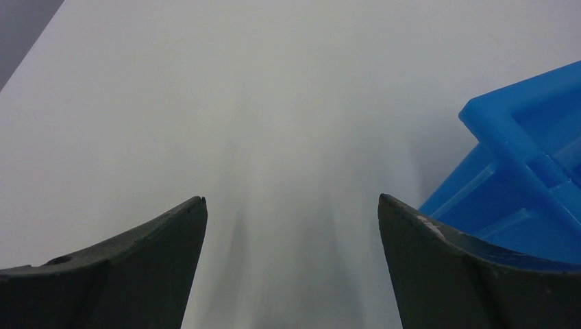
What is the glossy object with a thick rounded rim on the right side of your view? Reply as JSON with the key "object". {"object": "blue plastic bin"}
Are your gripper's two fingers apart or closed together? Apart
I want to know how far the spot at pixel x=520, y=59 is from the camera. 28.8 centimetres
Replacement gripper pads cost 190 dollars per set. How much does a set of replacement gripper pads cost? 190 dollars
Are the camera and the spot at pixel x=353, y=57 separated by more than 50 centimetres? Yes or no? No
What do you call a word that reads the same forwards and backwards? A palindrome
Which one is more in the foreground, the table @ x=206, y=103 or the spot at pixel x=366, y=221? The spot at pixel x=366, y=221
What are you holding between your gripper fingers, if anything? Nothing is being held between the fingers.
